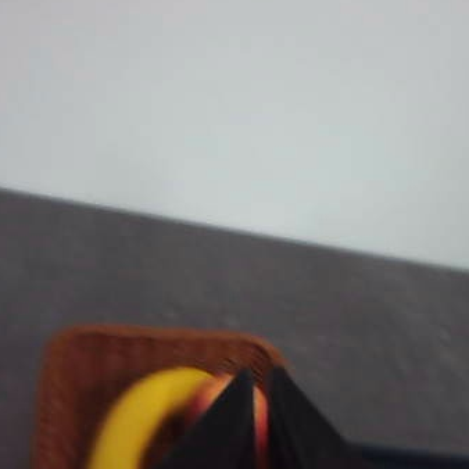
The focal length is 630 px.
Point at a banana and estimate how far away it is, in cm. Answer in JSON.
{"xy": [163, 394], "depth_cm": 49.3}
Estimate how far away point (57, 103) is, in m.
0.732
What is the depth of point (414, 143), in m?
0.819
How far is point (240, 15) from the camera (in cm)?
70.6
